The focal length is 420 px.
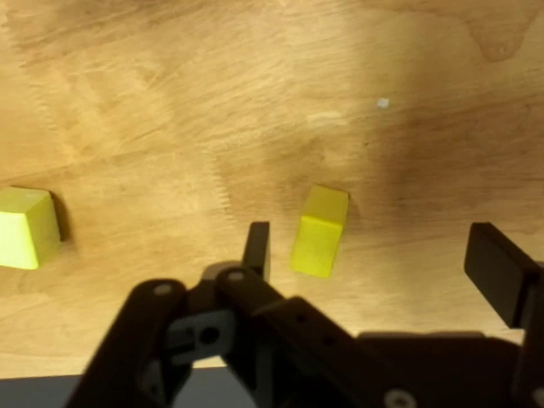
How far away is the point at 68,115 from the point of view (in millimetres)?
220

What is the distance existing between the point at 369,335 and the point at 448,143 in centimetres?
11.5

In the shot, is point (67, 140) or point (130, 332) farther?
point (67, 140)

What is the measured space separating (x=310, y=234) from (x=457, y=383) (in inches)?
4.08

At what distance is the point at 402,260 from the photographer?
20.8cm

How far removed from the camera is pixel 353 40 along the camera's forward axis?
17.2 cm

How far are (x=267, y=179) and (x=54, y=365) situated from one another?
224mm

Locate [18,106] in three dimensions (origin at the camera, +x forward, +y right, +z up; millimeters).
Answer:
(225, -131, 50)

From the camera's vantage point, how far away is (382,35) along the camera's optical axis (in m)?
0.169

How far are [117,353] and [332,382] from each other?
0.149 ft

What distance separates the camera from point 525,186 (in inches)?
7.03

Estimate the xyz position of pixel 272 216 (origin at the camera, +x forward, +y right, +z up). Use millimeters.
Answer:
(215, 0, -6)

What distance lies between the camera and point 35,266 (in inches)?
9.07

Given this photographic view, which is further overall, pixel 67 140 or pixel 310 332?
pixel 67 140

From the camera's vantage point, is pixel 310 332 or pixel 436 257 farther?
pixel 436 257

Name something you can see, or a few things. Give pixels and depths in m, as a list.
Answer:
- small yellow block [321, 233]: 0.177 m

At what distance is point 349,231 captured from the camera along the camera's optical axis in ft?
0.685

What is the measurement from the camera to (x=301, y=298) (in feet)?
0.326
